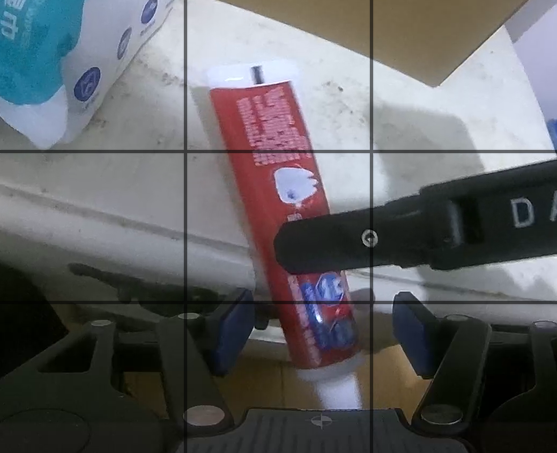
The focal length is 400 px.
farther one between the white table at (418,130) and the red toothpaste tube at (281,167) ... the white table
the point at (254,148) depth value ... 15.7 centimetres
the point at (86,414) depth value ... 5.9 centimetres
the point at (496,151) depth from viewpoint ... 28.4 centimetres
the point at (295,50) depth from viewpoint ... 22.8 centimetres
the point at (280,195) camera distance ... 15.8 centimetres
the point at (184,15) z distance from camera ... 20.4 centimetres
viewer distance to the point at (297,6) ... 19.7 centimetres
